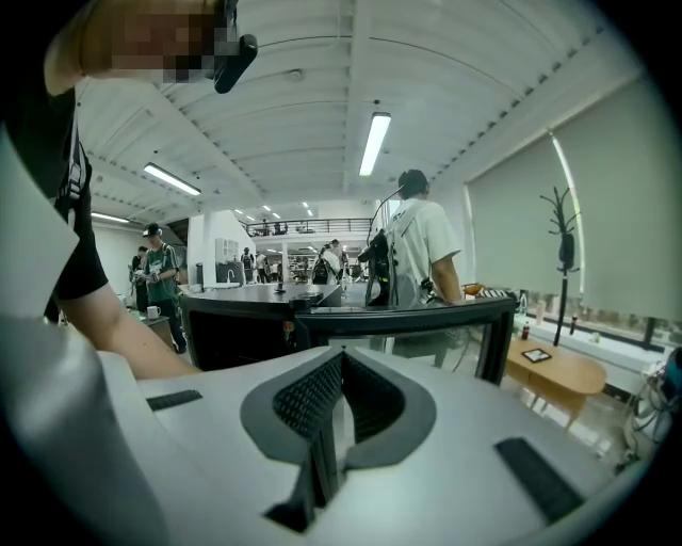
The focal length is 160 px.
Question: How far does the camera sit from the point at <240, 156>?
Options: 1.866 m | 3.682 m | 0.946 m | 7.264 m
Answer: 1.866 m

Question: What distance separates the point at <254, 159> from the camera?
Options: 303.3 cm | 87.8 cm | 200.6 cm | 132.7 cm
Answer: 200.6 cm

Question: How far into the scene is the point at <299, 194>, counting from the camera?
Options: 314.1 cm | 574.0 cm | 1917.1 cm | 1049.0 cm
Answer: 314.1 cm

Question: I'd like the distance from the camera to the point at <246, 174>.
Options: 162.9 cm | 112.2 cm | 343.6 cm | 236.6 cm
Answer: 236.6 cm

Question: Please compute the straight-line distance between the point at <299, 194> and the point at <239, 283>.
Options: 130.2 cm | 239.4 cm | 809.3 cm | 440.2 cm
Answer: 239.4 cm

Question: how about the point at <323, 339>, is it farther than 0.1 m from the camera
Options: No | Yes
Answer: Yes

